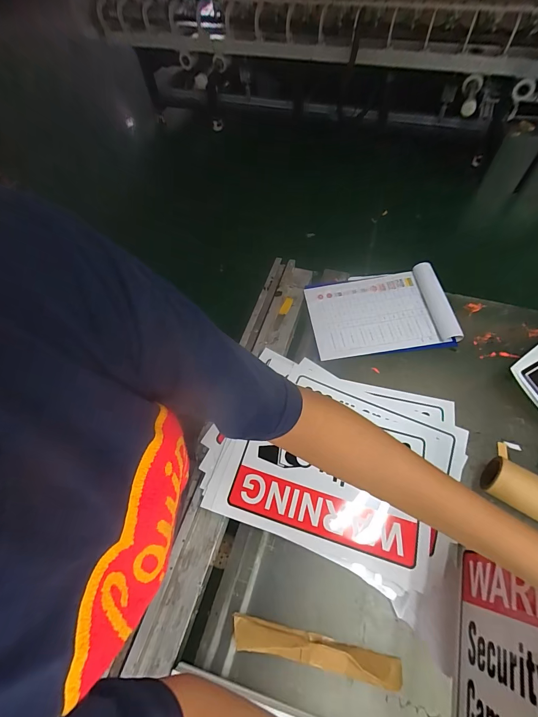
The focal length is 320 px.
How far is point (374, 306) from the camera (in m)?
0.751
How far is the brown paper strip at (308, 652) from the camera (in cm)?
47.0
